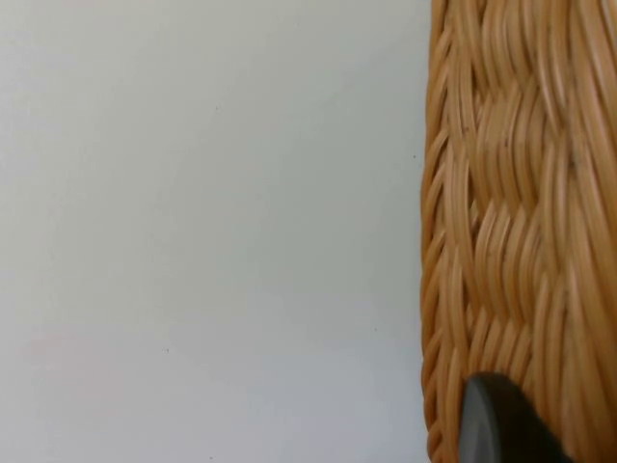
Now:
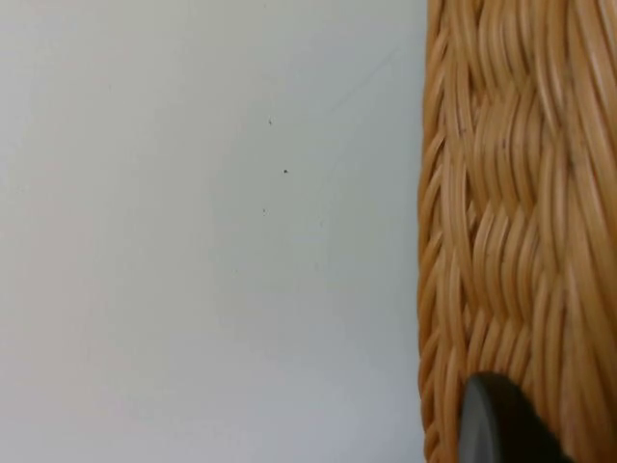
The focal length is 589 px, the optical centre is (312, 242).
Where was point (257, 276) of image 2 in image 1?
[400, 216]
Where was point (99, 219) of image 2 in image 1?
[275, 144]
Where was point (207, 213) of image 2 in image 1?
[364, 152]
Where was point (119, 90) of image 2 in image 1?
[304, 30]
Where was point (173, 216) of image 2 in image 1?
[335, 150]
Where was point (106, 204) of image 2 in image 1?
[282, 132]
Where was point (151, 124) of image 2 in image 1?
[327, 65]
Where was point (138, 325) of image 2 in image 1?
[296, 242]
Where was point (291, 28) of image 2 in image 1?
out of view
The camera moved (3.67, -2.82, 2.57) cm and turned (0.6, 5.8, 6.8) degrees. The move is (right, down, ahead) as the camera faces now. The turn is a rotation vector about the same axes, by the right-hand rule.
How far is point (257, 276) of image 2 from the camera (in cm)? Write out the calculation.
Same point in image 1: (400, 216)
Lens distortion: small
Without the rotation = (400, 216) rotated by (-0.6, -5.8, -6.8) degrees = (337, 216)
Disparity in x = 337 - 257 = 80 px
Pixels from centre = 337 - 312 = 25 px
Depth = (focal length * move right - pixels from centre * move ahead) / disparity = (589 * 3.67 - 25 * 2.57) / 80 = (2161.63 - 64.25) / 80 = 2097.38 / 80 = 26.2 cm
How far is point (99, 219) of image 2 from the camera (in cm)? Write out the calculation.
Same point in image 1: (275, 144)
Lens distortion: small
Without the rotation = (275, 144) rotated by (-0.6, -5.8, -6.8) degrees = (204, 158)
Disparity in x = 204 - 99 = 105 px
Pixels from centre = 204 - 312 = -108 px
Depth = (focal length * move right - pixels from centre * move ahead) / disparity = (589 * 3.67 - (-108) * 2.57) / 105 = (2161.63 - (-277.56)) / 105 = 2439.19 / 105 = 23.2 cm
